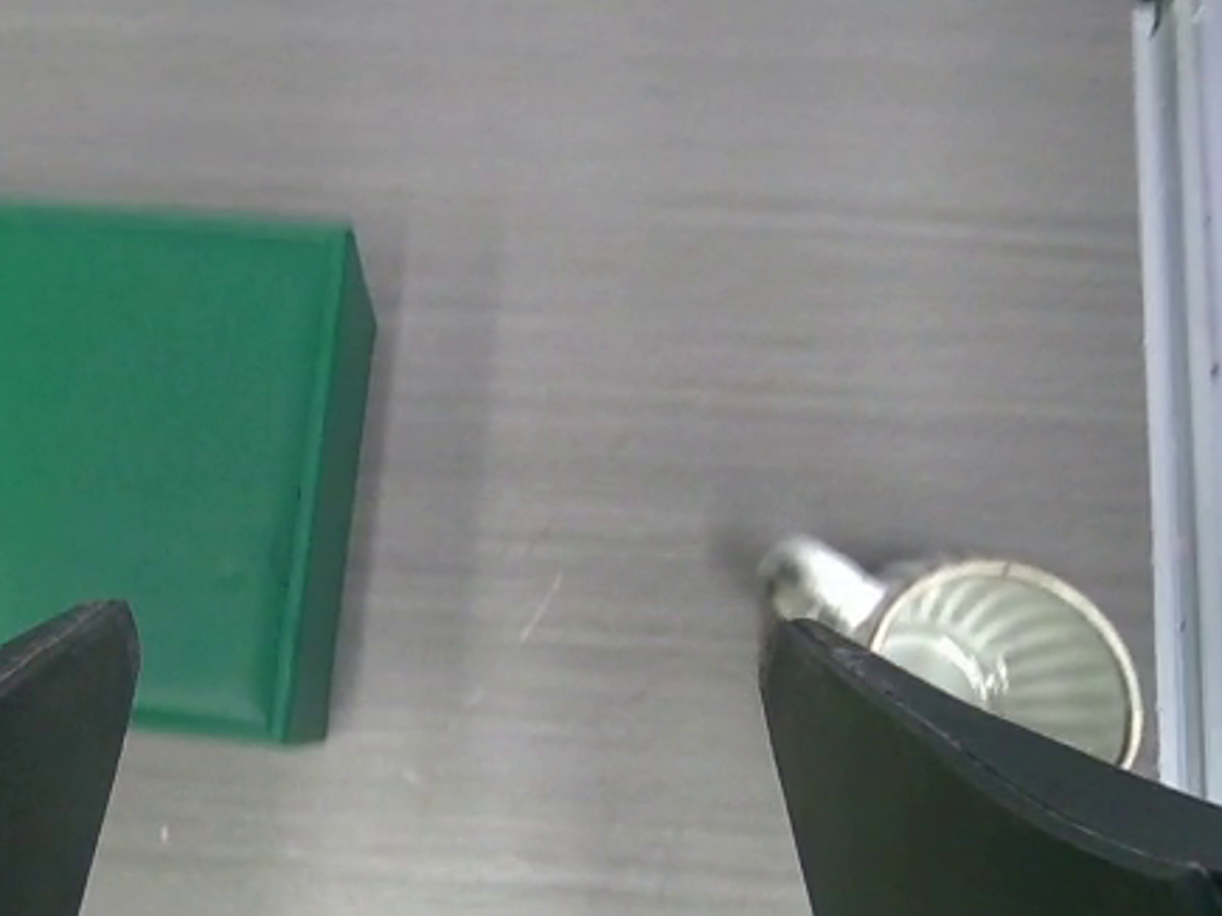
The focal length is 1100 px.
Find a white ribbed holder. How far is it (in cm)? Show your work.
Location: (998, 633)
Edges: (783, 539), (1139, 694)
Apparent span = √((1139 - 783)² + (694 - 539)²) = 388 px
Real span ≈ 12.0 cm
Distance from the camera = focal length · real span / apparent span = 1100 · 12.0 / 388 = 34.0 cm
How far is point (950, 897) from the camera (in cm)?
9.3
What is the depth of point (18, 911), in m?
0.113
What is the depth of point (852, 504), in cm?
43.3
